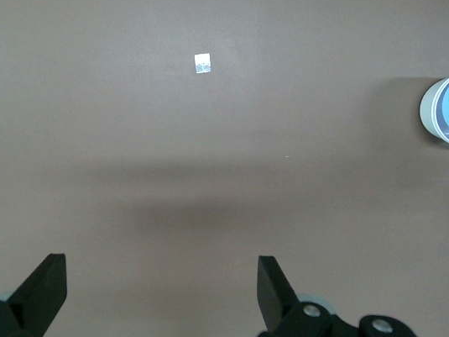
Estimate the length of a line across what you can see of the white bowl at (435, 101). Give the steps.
Actual span ≈ 8.2 cm
Opposite edges: (434, 84), (434, 135)
Apparent span = 135 - 84 = 51 px
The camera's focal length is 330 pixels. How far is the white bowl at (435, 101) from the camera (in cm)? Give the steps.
Distance from the camera = focal length × actual span / apparent span = 330 × 8.2 / 51 = 53.1 cm
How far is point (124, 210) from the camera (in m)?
0.578
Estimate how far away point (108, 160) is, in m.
0.567
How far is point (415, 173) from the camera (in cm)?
55.1
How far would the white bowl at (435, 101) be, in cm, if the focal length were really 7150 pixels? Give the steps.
Distance from the camera = focal length × actual span / apparent span = 7150 × 8.2 / 51 = 1149.6 cm
